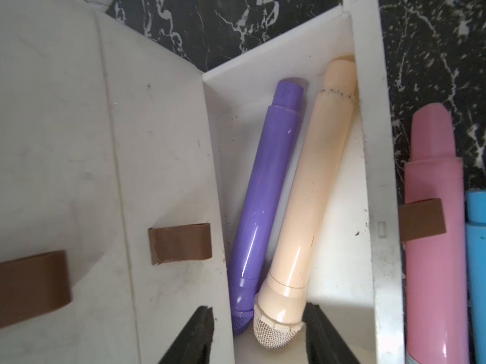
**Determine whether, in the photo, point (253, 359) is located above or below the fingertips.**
below

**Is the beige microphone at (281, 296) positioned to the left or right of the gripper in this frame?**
right

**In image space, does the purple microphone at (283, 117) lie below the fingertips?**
no

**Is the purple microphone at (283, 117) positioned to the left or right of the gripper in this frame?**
right

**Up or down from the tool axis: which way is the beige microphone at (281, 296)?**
down

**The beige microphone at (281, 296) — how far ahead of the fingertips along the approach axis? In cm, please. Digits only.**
6.5

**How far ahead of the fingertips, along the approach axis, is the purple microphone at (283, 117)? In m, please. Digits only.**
0.134

